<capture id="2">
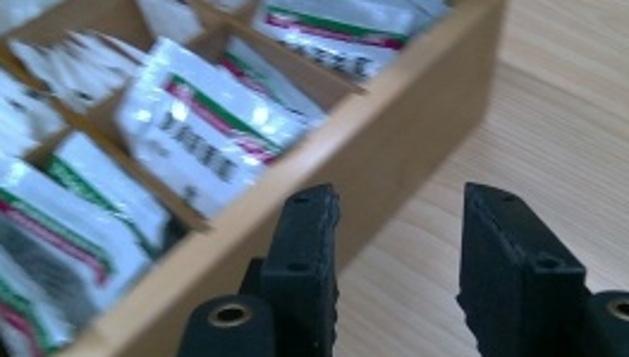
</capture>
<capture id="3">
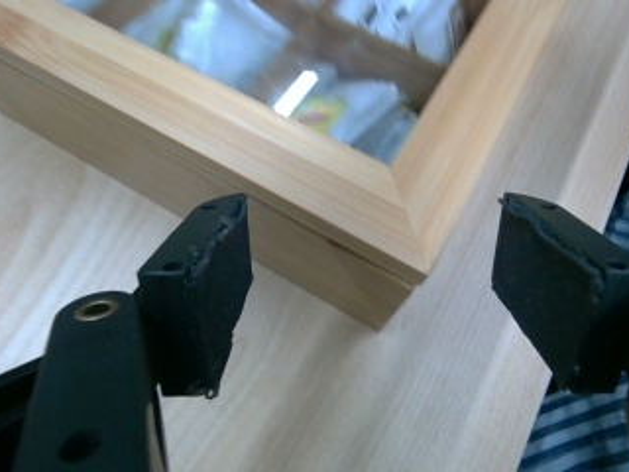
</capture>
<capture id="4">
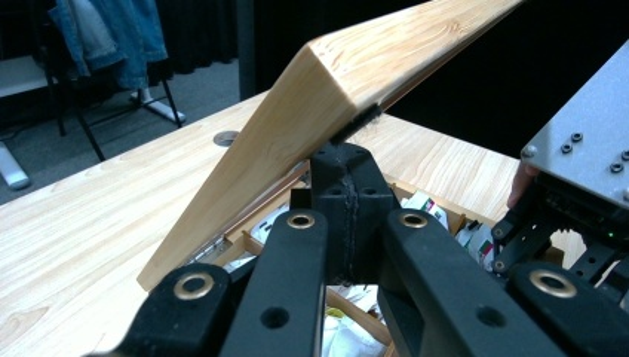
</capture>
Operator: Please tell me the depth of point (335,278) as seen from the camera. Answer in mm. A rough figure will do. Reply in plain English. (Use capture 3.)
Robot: Point (335,278) sits 156 millimetres from the camera.
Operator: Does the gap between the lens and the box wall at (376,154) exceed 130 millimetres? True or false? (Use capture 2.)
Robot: true
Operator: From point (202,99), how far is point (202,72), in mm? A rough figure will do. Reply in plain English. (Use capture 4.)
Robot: The actual distance between point (202,99) and point (202,72) is close to 498 millimetres.
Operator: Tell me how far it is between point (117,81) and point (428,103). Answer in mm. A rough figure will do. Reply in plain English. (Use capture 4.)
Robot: Taking depth into account, point (117,81) and point (428,103) are 1256 millimetres apart.
